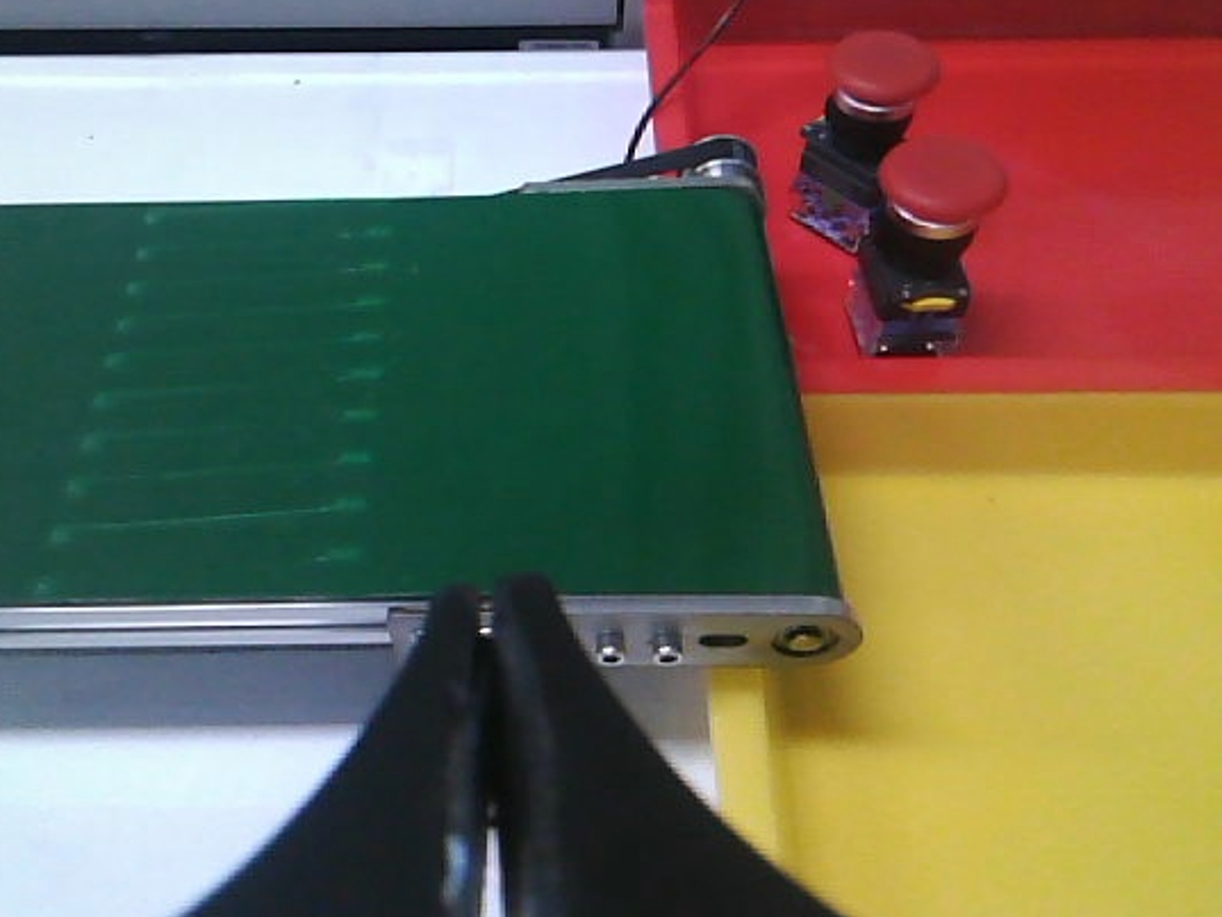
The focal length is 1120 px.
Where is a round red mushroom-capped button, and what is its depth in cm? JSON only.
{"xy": [886, 69], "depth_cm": 39.2}
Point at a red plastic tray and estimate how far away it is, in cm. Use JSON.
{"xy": [1082, 58], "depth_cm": 51.4}
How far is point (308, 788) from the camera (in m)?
0.316
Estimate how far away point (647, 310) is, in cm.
33.3
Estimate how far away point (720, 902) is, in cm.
6.2
